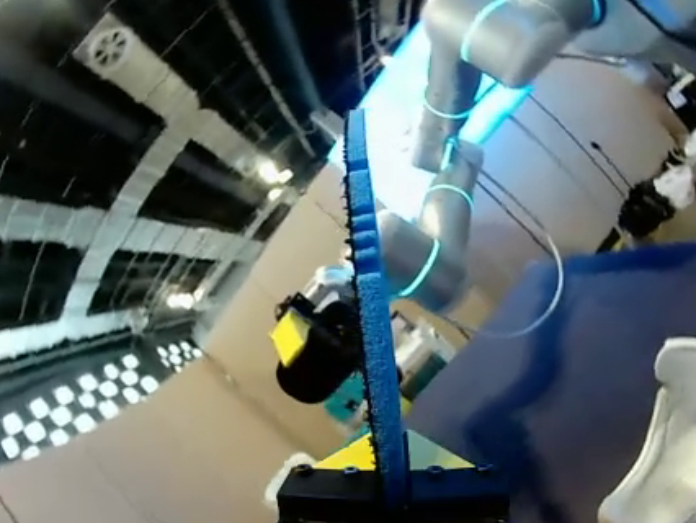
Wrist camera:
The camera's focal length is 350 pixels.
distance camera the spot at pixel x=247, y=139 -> About 571.2 centimeters
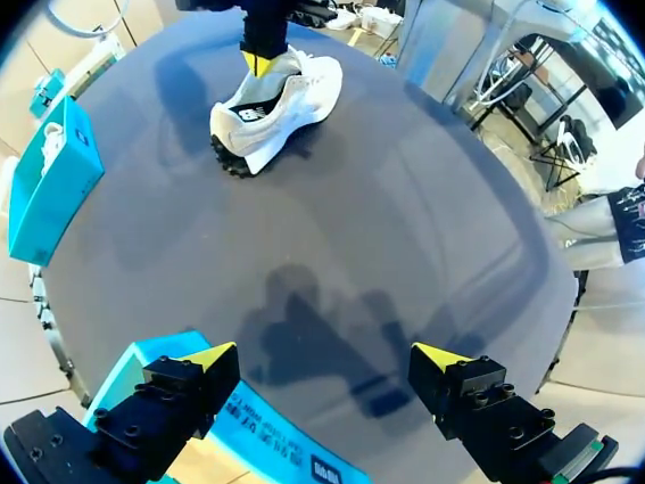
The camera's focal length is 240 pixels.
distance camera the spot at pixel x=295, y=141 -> About 37.5 centimeters
